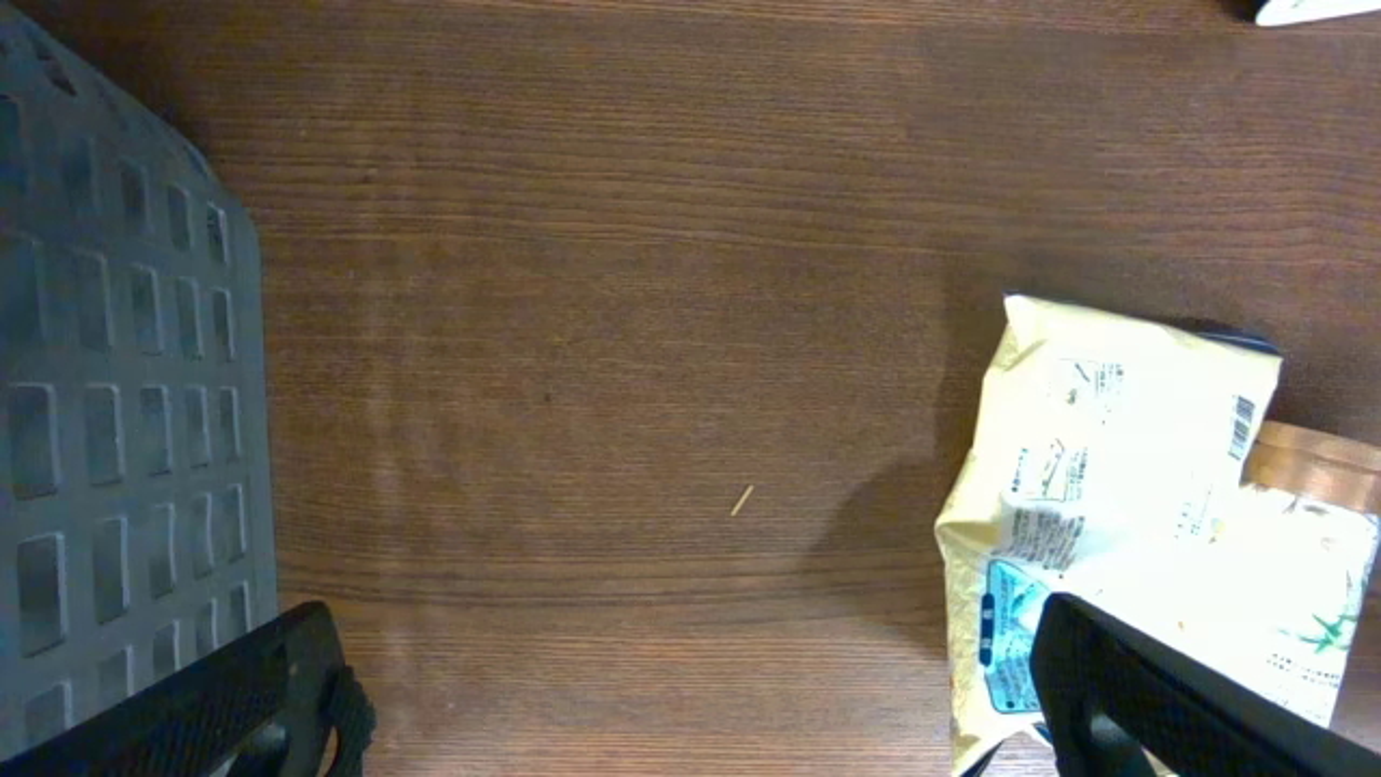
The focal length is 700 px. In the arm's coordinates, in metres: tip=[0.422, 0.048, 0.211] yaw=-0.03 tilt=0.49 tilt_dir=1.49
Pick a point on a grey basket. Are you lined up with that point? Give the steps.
Grey basket: pixel (137, 519)
Going straight down, the gripper lands at: (680, 481)
Offset right in the picture ≈ -0.171 m
Offset up in the picture ≈ -0.003 m
Picture right, in the arm's axes = (cos(yaw), sin(yaw)) = (cos(-0.03), sin(-0.03)) = (1.000, -0.030)
Picture up, in the arm's axes = (-sin(yaw), cos(yaw)) = (0.030, 1.000)
Move = offset right × picture right + offset up × picture up = -0.171 × (1.000, -0.030) + (-0.003) × (0.030, 1.000) = (-0.171, 0.002) m
Goal = tip + move = (0.422, 0.048) + (-0.171, 0.002) = (0.251, 0.050) m
Distance to move = √((-0.171)² + 0.002²) = 0.171 m
Lined up (within 0.02 m)? 0.171 ≥ 0.02, so no
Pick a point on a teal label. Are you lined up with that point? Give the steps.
Teal label: pixel (1015, 601)
Going straight down, the gripper lands at: (680, 481)
Offset right in the picture ≈ 0.132 m
Offset up in the picture ≈ -0.043 m
Picture right, in the arm's axes = (cos(yaw), sin(yaw)) = (cos(-0.03), sin(-0.03)) = (1.000, -0.030)
Picture up, in the arm's axes = (-sin(yaw), cos(yaw)) = (0.030, 1.000)
Move = offset right × picture right + offset up × picture up = 0.132 × (1.000, -0.030) + (-0.043) × (0.030, 1.000) = (0.131, -0.047) m
Goal = tip + move = (0.422, 0.048) + (0.131, -0.047) = (0.553, 0.001) m
Distance to move = √(0.131² + (-0.047)²) = 0.139 m
Lined up (within 0.02 m)? 0.139 ≥ 0.02, so no
